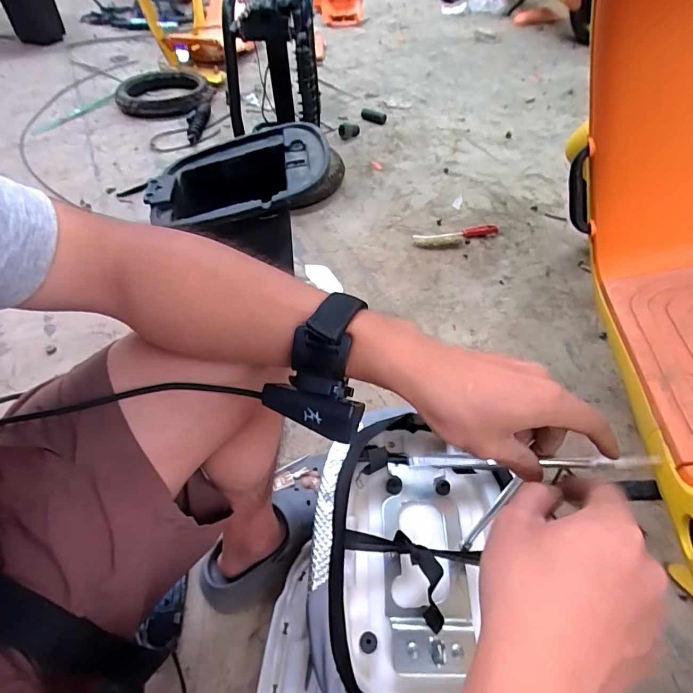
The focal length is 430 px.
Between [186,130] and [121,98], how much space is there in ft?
0.891

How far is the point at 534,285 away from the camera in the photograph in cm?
98.8

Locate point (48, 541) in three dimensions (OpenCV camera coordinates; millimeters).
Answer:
(-221, 144, 317)

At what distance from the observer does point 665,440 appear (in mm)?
518

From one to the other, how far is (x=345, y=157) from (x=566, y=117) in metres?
0.799

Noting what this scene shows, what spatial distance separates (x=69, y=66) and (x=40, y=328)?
4.119 ft

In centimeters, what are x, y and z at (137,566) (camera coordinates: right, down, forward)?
(-17.8, 18.8, 36.4)

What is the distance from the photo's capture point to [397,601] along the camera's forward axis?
50.8 centimetres

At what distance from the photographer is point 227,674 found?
1.795 ft

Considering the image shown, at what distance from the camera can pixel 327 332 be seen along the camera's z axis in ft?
0.830

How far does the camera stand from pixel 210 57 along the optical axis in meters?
1.522

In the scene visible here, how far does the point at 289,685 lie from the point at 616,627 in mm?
482

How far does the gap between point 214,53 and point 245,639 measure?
172.2 centimetres

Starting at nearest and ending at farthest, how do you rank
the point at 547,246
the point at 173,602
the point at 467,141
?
1. the point at 173,602
2. the point at 547,246
3. the point at 467,141

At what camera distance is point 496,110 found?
4.908ft

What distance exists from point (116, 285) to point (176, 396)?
93mm

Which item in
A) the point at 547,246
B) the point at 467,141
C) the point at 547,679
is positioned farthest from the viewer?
the point at 467,141

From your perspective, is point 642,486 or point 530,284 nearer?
point 642,486

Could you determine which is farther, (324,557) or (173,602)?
(173,602)

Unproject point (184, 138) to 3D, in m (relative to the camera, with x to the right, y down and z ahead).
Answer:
(-0.500, -0.645, 1.321)

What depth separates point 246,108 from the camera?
4.612ft

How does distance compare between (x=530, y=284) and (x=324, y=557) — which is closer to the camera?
(x=324, y=557)

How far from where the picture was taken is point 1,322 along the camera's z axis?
35.70 inches
